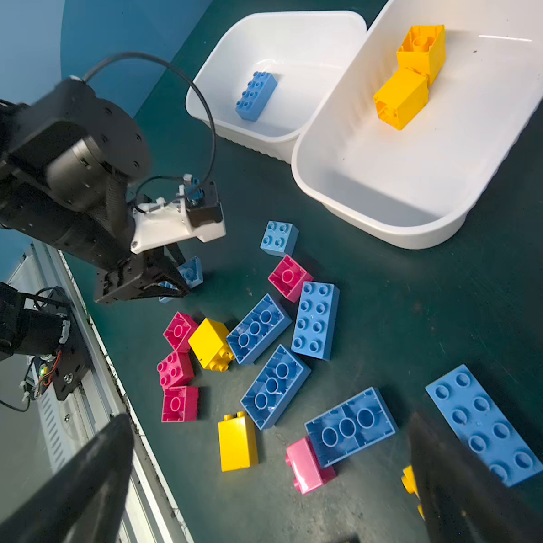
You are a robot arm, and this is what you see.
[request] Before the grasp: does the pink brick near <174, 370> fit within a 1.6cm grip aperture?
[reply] No.
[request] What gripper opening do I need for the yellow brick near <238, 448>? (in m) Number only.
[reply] 0.035
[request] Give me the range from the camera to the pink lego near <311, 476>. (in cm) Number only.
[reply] 22.9
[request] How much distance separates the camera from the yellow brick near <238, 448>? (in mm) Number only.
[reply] 281
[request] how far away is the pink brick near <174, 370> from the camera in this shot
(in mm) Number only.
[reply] 343
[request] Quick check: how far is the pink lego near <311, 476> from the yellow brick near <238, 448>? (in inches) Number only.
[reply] 3.1
